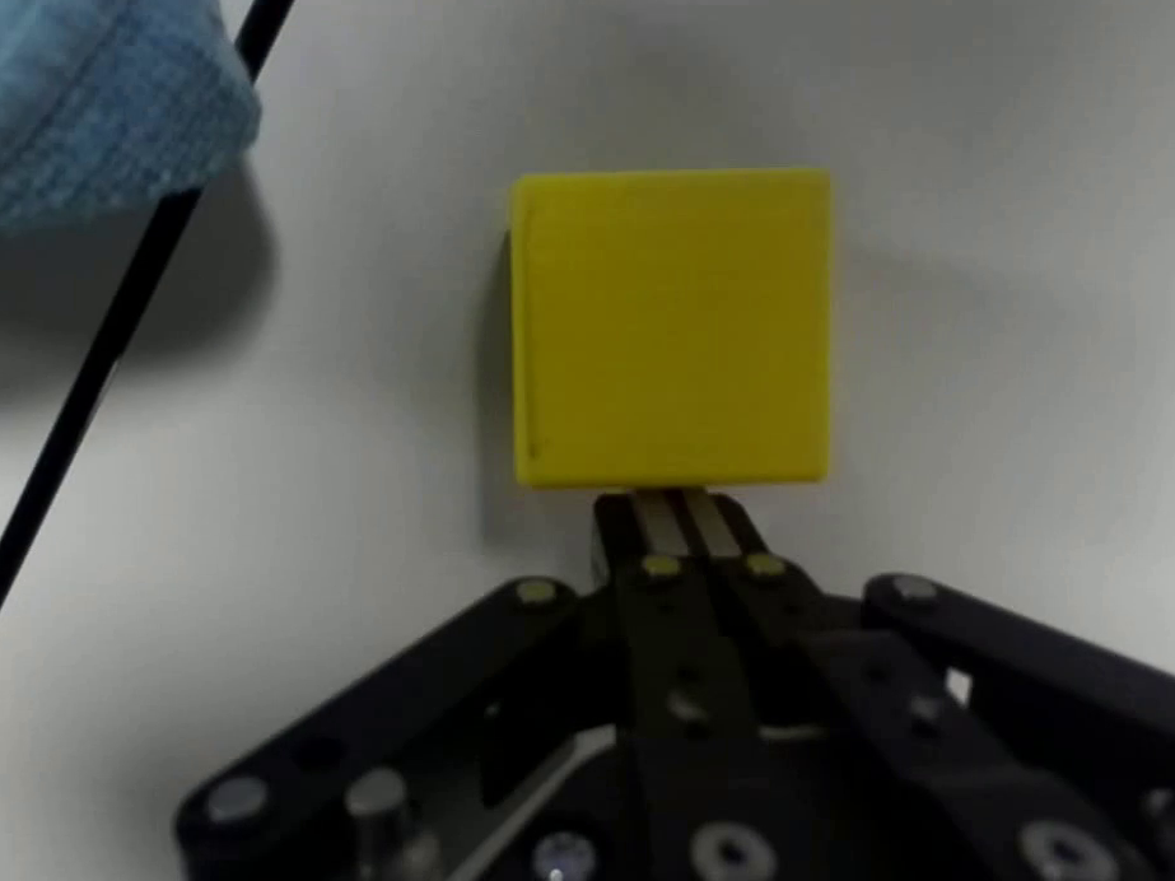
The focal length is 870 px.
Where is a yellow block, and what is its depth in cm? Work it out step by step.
Pixel: (671, 297)
Edge pixels: (513, 332), (828, 325)
Apparent size = √((828 − 513)² + (332 − 325)²) = 315 px
Real size ≈ 5.2 cm
Distance from the camera = focal length × real size / apparent size = 870 × 5.2 / 315 = 14.4 cm
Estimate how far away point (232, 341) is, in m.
0.19
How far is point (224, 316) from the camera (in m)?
0.19
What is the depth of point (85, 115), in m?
0.12
